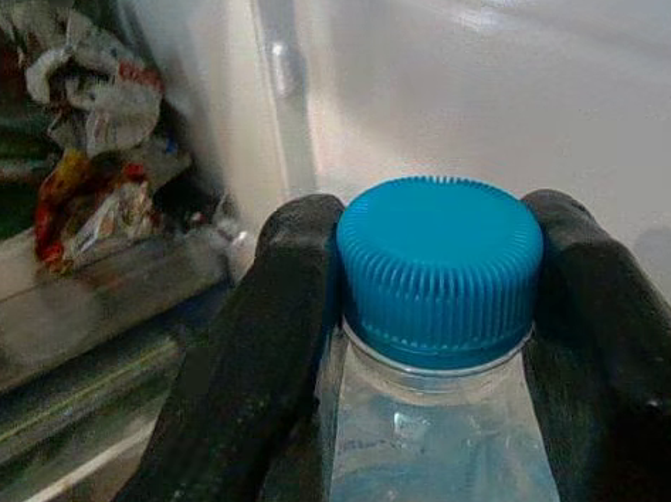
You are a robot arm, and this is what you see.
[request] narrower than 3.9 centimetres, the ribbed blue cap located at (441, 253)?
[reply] yes
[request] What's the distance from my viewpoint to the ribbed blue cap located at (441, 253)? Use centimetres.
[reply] 7 centimetres
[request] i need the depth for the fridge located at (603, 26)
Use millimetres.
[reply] 178 millimetres
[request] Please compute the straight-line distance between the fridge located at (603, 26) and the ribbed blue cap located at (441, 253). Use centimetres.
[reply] 13 centimetres
